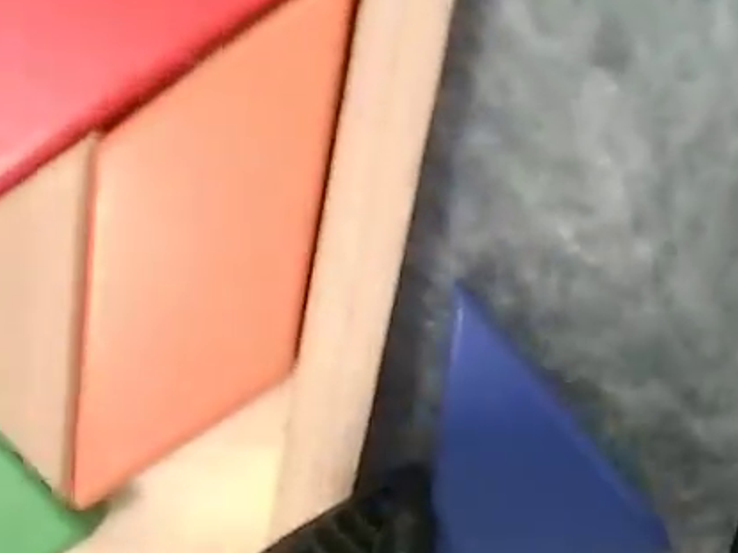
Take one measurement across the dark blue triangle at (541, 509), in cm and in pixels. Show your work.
True size ≈ 3.2 cm
Edge pixels: (431, 497), (662, 523)
Size in the image = √((662 - 431)² + (523 - 497)²) = 232 px
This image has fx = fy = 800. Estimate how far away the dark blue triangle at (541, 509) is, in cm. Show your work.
Distance from the camera = focal length × true size / size in the image = 800 × 3.2 / 232 = 11.0 cm
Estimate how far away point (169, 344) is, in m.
0.10
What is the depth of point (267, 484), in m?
0.12
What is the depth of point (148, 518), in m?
0.12
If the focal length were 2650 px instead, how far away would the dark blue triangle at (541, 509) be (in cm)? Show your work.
Distance from the camera = focal length × true size / size in the image = 2650 × 3.2 / 232 = 36.6 cm
